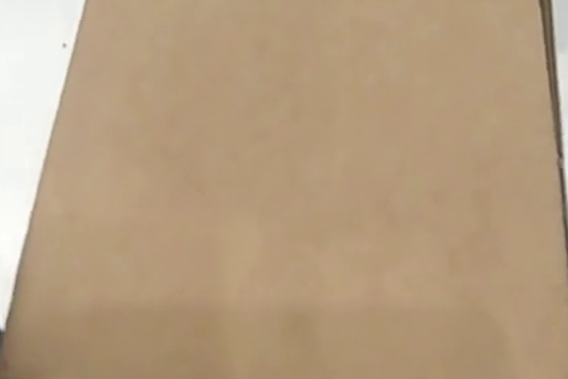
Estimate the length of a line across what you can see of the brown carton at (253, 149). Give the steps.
Actual size: about 8.3 cm
Endpoints: (53, 134), (560, 174)
Size in pixels = sqrt((560 - 53)^2 + (174 - 134)^2) = 509 px
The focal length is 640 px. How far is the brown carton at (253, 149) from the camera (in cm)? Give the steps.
Distance from the camera = focal length * actual size / size in pixels = 640 * 8.3 / 509 = 10.4 cm
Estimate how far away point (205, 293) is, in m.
0.094
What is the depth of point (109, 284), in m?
0.094
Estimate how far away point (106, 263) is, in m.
0.095
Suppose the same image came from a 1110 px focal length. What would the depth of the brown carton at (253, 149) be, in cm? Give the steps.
Distance from the camera = focal length * actual size / size in pixels = 1110 * 8.3 / 509 = 18.1 cm
